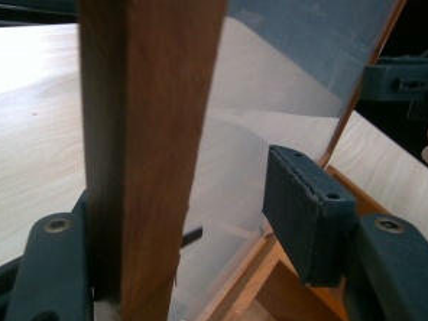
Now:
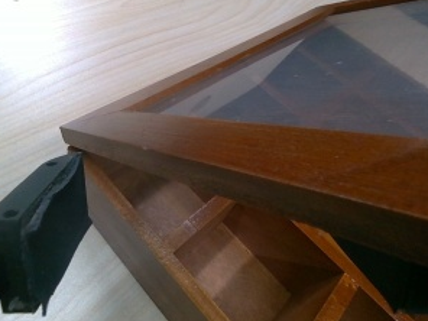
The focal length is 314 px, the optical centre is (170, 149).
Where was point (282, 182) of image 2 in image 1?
on the gripper
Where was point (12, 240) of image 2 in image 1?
on the gripper
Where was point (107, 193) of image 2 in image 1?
out of view
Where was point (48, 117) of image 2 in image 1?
hidden
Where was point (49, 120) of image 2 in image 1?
hidden
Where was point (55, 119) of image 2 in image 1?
hidden
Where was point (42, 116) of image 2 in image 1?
hidden
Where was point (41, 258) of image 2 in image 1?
on the gripper
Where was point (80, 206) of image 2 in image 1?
on the gripper
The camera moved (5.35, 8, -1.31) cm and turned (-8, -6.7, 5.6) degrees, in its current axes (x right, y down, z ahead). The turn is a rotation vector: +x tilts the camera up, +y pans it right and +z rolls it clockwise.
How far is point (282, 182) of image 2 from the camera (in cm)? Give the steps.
In image 1: it moves with the camera, so can't triangulate
Estimated depth ≈ 5.7 cm
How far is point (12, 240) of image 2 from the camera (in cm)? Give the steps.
In image 1: it moves with the camera, so can't triangulate
Estimated depth ≈ 6.6 cm
